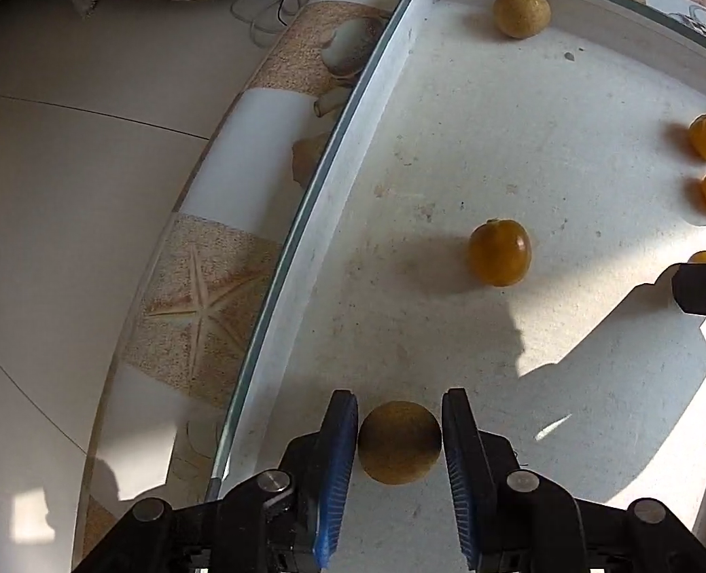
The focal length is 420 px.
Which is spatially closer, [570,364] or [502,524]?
[502,524]

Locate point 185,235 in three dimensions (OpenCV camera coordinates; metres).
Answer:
(-0.069, -0.021, 0.162)

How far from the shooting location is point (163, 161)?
865 millimetres

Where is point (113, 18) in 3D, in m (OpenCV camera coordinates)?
(-0.875, -0.934, 1.080)

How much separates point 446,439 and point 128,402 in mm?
127

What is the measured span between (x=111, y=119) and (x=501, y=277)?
3.834ft

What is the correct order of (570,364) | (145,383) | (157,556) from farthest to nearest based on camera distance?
1. (145,383)
2. (570,364)
3. (157,556)

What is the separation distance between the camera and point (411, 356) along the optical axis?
5.47 inches

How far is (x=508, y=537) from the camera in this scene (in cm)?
6.1

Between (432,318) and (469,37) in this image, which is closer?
(432,318)

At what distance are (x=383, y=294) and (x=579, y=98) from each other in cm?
12.5

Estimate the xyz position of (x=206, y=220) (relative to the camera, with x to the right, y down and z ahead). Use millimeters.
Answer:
(-60, -26, 162)

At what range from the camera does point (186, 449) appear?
0.467ft

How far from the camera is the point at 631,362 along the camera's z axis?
12.6 cm

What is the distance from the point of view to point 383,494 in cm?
12.9

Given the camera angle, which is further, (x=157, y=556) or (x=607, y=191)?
(x=607, y=191)

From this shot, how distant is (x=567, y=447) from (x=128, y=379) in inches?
6.68

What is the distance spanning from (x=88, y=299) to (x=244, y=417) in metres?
0.901

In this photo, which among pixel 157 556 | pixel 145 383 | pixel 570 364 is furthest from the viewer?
pixel 145 383

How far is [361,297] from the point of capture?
0.146 metres

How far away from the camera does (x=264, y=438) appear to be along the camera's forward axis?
140 millimetres

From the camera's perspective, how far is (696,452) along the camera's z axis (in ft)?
0.372

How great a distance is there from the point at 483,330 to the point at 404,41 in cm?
12.6
